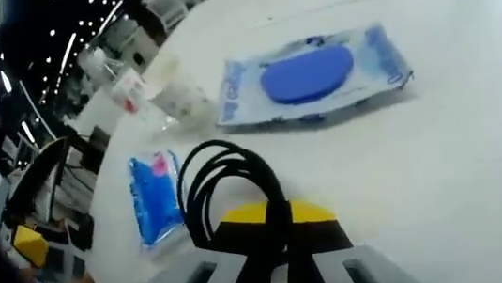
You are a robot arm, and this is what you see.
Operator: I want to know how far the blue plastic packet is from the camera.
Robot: 23.2 cm
